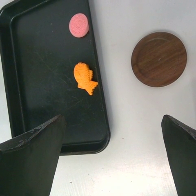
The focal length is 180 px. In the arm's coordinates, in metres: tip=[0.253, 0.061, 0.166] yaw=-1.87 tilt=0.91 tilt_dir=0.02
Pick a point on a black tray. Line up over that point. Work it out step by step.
Black tray: at (39, 102)
Going straight down, the gripper lands at: (149, 104)
Gap right in the picture ≈ -0.242 m
Gap up in the picture ≈ -0.002 m
Picture right, in the arm's axes = (cos(yaw), sin(yaw)) = (cos(-1.87), sin(-1.87)) = (-0.295, -0.956)
Picture up, in the arm's axes = (-sin(yaw), cos(yaw)) = (0.956, -0.295)
Move = gap right × picture right + gap up × picture up = -0.242 × (-0.295, -0.956) + (-0.002) × (0.956, -0.295) = (0.069, 0.232) m
Target = tip + move = (0.253, 0.061) + (0.069, 0.232) = (0.322, 0.293) m
Distance to move = √(0.069² + 0.232²) = 0.242 m
Already lined up (within 0.02 m)? 0.242 ≥ 0.02, so no
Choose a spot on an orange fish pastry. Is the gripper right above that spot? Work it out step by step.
Orange fish pastry: at (86, 78)
Going straight down, the gripper lands at: (149, 104)
Gap right in the picture ≈ -0.114 m
Gap up in the picture ≈ 0.045 m
Picture right, in the arm's axes = (cos(yaw), sin(yaw)) = (cos(-1.87), sin(-1.87)) = (-0.295, -0.956)
Picture up, in the arm's axes = (-sin(yaw), cos(yaw)) = (0.956, -0.295)
Move = gap right × picture right + gap up × picture up = -0.114 × (-0.295, -0.956) + 0.045 × (0.956, -0.295) = (0.077, 0.096) m
Target = tip + move = (0.253, 0.061) + (0.077, 0.096) = (0.330, 0.157) m
Distance to move = √(0.077² + 0.096²) = 0.123 m
Lined up (within 0.02 m)? 0.123 ≥ 0.02, so no
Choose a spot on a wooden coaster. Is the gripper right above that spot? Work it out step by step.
Wooden coaster: at (159, 59)
Going straight down, the gripper lands at: (149, 104)
Gap right in the picture ≈ 0.015 m
Gap up in the picture ≈ 0.074 m
Picture right, in the arm's axes = (cos(yaw), sin(yaw)) = (cos(-1.87), sin(-1.87)) = (-0.295, -0.956)
Picture up, in the arm's axes = (-sin(yaw), cos(yaw)) = (0.956, -0.295)
Move = gap right × picture right + gap up × picture up = 0.015 × (-0.295, -0.956) + 0.074 × (0.956, -0.295) = (0.066, -0.036) m
Target = tip + move = (0.253, 0.061) + (0.066, -0.036) = (0.319, 0.025) m
Distance to move = √(0.066² + (-0.036)²) = 0.075 m
Lined up (within 0.02 m)? 0.075 ≥ 0.02, so no
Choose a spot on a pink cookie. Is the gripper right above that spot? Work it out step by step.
Pink cookie: at (78, 25)
Going straight down, the gripper lands at: (149, 104)
Gap right in the picture ≈ -0.135 m
Gap up in the picture ≈ 0.148 m
Picture right, in the arm's axes = (cos(yaw), sin(yaw)) = (cos(-1.87), sin(-1.87)) = (-0.295, -0.956)
Picture up, in the arm's axes = (-sin(yaw), cos(yaw)) = (0.956, -0.295)
Move = gap right × picture right + gap up × picture up = -0.135 × (-0.295, -0.956) + 0.148 × (0.956, -0.295) = (0.181, 0.085) m
Target = tip + move = (0.253, 0.061) + (0.181, 0.085) = (0.434, 0.146) m
Distance to move = √(0.181² + 0.085²) = 0.200 m
Lined up (within 0.02 m)? 0.200 ≥ 0.02, so no
